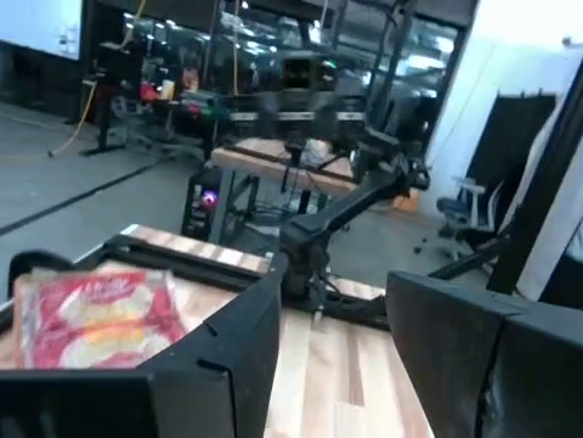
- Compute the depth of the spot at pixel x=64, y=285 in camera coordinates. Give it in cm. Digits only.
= 52.3
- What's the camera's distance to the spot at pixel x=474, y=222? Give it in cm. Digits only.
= 368.3
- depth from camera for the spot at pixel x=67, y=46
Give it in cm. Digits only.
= 380.3
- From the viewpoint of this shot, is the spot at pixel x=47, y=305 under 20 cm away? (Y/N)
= N
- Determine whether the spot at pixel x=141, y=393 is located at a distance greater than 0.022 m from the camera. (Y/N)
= Y
